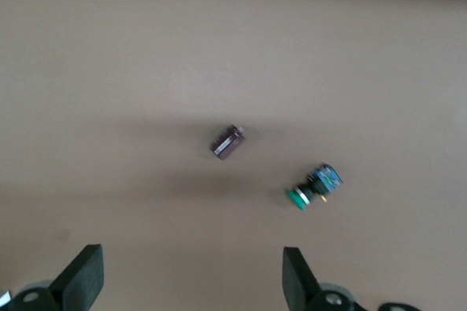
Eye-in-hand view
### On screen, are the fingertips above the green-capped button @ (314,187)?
no

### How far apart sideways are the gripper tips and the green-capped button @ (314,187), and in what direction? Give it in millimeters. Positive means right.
+167

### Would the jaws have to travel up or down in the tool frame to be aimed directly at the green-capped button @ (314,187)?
down

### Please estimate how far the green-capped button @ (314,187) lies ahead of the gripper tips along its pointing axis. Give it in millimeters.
304

